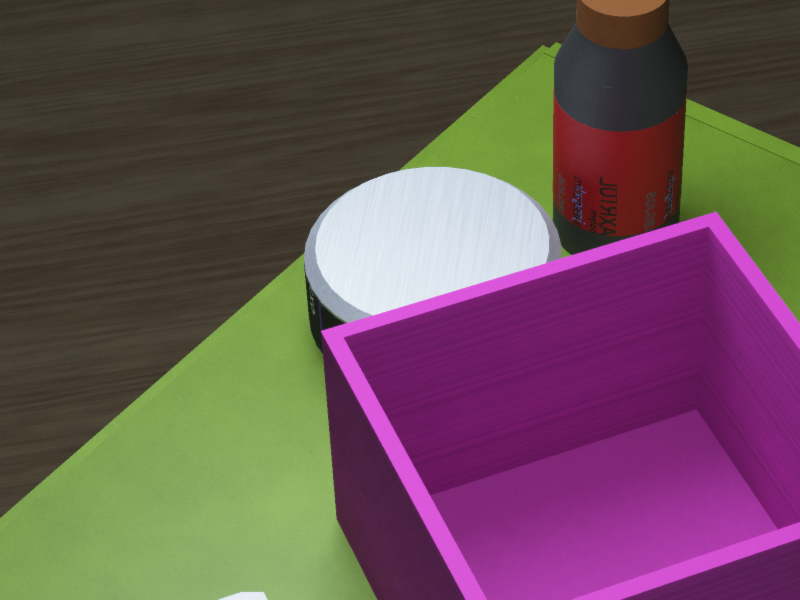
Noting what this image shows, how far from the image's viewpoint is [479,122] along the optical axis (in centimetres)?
90.8

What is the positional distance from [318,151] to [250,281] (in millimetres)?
208

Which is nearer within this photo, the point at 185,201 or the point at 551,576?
the point at 551,576

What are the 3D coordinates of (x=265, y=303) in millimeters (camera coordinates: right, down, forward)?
(-46, 1, 842)

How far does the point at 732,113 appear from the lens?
2634mm

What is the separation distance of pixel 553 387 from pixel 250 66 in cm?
199.5

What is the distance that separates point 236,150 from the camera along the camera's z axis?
2.621 m

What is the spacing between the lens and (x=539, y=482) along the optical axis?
2.541 ft

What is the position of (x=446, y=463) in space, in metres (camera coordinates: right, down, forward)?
(0.014, 0.051, 0.765)

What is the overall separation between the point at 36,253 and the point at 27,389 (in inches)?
7.64

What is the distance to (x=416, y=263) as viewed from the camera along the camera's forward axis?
80.3cm

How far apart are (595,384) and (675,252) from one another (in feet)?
0.174

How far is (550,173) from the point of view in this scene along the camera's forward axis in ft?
2.906

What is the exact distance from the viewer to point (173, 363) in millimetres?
2393

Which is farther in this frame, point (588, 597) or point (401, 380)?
point (401, 380)

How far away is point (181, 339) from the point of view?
95.14 inches

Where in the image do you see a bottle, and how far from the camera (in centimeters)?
(617, 124), 80.4 centimeters
